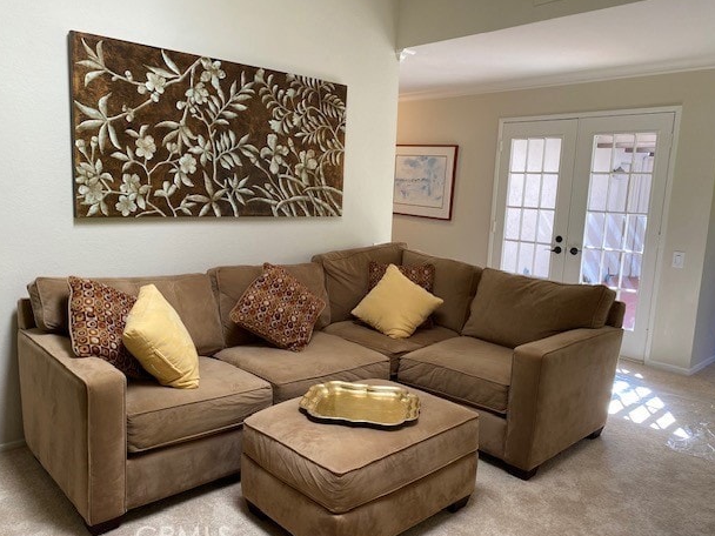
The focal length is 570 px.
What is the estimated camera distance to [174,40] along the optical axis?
3066 millimetres

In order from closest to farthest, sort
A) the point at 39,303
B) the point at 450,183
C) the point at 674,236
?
the point at 39,303 → the point at 674,236 → the point at 450,183

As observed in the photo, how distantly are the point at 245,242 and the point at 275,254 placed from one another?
255 millimetres

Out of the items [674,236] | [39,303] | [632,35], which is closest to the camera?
[39,303]

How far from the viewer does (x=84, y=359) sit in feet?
7.28

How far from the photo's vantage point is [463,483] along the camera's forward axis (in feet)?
7.73

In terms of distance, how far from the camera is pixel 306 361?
285cm

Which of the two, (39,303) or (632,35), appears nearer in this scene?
(39,303)

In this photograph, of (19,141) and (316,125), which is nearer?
(19,141)

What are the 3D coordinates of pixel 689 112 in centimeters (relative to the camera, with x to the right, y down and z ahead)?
(243, -114, 423)

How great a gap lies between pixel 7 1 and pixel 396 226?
4.45m

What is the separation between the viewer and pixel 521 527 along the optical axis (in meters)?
2.33

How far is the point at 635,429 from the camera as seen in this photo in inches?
132

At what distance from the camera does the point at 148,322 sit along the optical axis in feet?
7.74

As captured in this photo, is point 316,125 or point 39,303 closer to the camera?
point 39,303

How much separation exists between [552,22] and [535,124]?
5.67ft

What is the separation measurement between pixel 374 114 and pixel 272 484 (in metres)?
2.87

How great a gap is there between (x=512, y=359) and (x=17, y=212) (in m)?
2.44

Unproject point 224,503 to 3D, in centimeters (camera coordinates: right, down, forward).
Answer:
(-56, 99, 239)

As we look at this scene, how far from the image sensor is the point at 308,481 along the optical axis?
1940 mm

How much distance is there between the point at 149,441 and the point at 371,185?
262 cm

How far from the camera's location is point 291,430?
83.1 inches

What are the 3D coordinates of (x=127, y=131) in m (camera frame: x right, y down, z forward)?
(-1.17, -0.70, 2.91)
